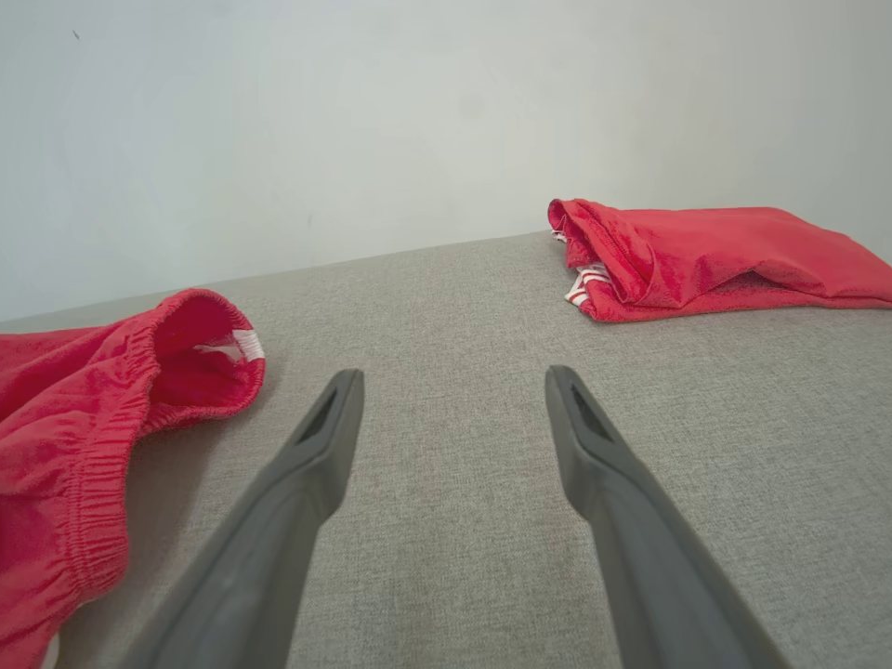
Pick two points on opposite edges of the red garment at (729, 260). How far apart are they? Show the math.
Real size ≈ 20.9 cm
Edge pixels: (566, 260), (882, 260)
Apparent size = 882 - 566 = 316 px
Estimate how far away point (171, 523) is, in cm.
20.0
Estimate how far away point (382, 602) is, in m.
0.17
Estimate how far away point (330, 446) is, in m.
0.09
